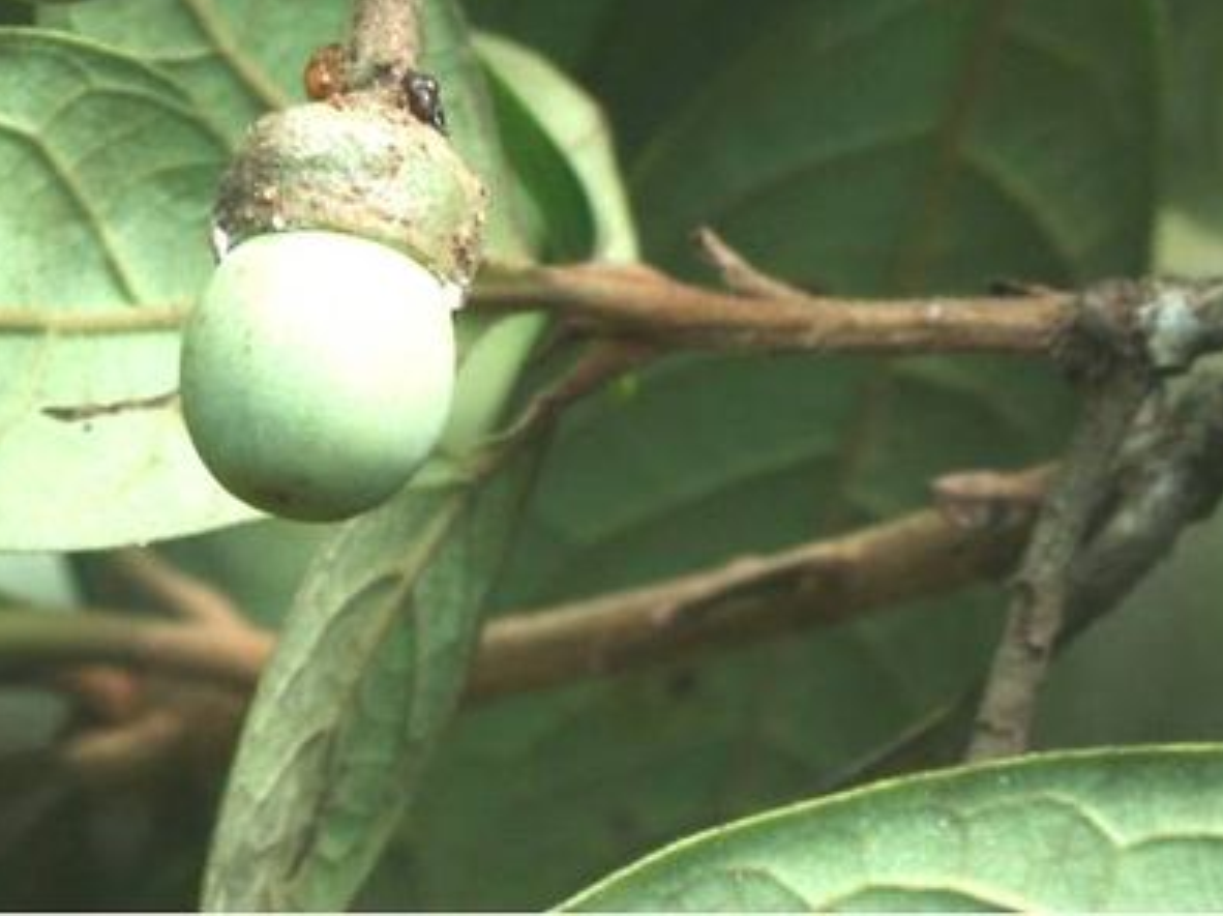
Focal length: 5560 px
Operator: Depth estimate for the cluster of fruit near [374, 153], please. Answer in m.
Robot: It's about 0.244 m away.
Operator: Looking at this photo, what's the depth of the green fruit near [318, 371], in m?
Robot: Roughly 0.240 m from the viewpoint.
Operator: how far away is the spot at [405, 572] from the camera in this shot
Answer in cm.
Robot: About 30.6 cm.
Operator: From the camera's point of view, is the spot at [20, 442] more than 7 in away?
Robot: yes
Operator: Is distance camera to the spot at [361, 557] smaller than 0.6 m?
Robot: yes
